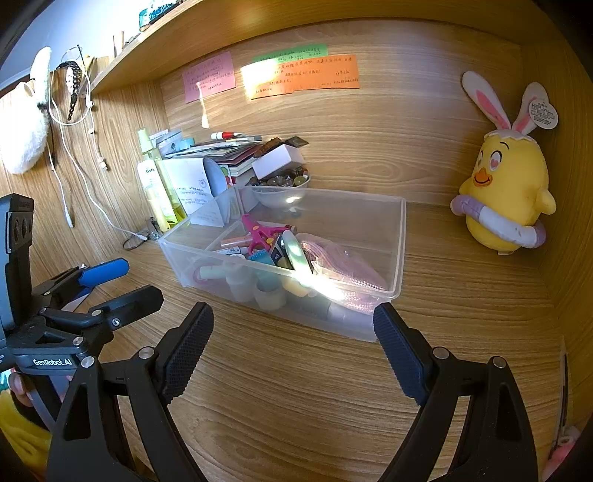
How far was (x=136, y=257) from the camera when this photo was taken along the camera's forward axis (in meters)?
0.36

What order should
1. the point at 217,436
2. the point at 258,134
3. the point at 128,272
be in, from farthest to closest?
1. the point at 258,134
2. the point at 128,272
3. the point at 217,436

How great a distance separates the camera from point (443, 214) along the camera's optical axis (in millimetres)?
341

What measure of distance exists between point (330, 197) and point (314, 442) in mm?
268

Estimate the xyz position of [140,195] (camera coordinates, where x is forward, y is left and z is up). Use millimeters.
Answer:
(442, 355, 119)

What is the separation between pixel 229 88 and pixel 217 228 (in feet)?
0.98

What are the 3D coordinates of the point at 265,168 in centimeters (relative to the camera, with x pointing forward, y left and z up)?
(37.5, 4.7, 13.4)

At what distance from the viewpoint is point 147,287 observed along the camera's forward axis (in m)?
0.12

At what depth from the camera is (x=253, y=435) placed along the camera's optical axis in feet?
0.43

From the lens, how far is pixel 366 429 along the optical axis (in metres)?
0.12

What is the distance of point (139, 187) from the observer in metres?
0.43

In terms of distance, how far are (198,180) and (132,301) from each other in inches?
11.02

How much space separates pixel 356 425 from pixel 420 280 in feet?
0.58

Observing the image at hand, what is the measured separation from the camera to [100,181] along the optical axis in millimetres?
335

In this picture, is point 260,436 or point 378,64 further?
point 378,64

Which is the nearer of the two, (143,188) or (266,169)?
(266,169)

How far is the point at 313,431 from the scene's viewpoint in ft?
0.43

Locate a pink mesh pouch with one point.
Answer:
(345, 267)
